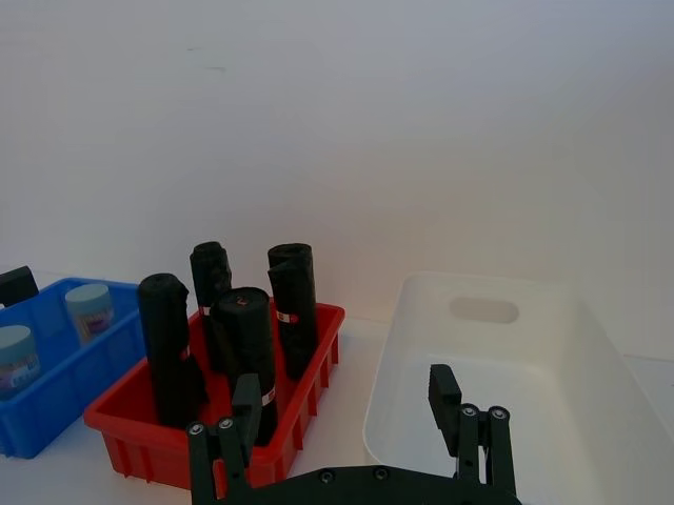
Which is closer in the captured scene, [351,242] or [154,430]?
[154,430]

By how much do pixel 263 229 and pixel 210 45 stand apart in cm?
25.5

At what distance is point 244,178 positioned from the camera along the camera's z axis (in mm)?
591

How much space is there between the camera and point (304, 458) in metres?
0.395

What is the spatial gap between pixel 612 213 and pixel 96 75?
2.329 feet

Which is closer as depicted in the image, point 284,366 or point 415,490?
point 415,490

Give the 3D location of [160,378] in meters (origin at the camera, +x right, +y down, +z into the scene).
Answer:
(-0.164, 0.117, 0.386)

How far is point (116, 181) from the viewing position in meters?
0.654

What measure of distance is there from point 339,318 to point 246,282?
0.732ft

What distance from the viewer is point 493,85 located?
462 mm

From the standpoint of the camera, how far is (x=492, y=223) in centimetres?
51.8

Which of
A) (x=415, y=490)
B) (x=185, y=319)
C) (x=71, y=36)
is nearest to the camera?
(x=415, y=490)

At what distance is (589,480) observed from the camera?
0.358 metres

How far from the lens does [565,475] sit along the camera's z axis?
367 millimetres

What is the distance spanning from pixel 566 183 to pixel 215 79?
18.09 inches

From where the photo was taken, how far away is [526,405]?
0.444 m

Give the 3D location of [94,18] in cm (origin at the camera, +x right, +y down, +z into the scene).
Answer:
(-33.3, -32.5, 56.7)

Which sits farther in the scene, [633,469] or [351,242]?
[351,242]

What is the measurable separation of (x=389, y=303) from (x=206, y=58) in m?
0.418

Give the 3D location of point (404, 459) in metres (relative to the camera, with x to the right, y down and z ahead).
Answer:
(0.065, 0.195, 0.389)

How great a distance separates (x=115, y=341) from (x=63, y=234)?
368 millimetres

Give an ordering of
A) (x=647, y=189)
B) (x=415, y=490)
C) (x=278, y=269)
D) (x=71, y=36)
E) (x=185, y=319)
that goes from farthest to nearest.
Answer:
(x=71, y=36), (x=647, y=189), (x=278, y=269), (x=185, y=319), (x=415, y=490)

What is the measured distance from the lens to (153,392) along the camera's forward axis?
0.400 m
